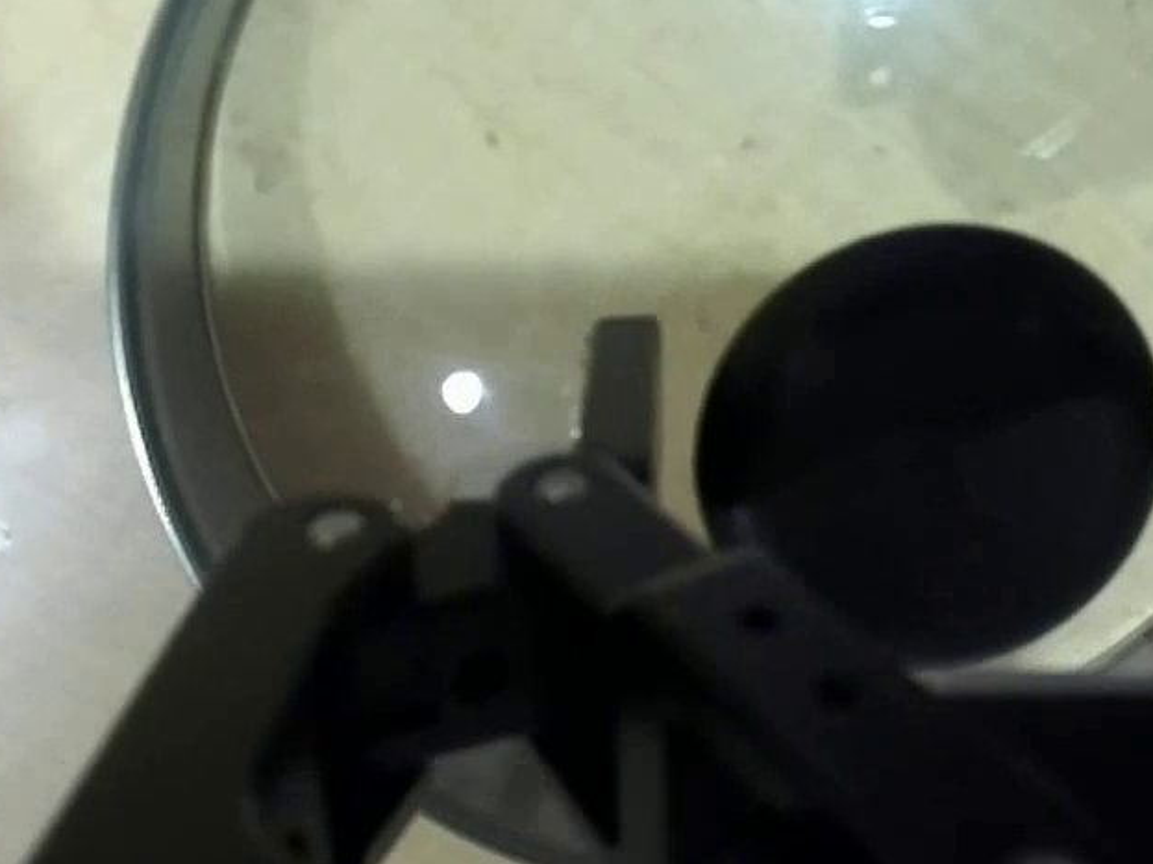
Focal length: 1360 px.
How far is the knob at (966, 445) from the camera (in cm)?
16.0
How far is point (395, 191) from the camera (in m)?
0.225
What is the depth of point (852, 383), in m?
0.148
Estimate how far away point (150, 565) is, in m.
0.238
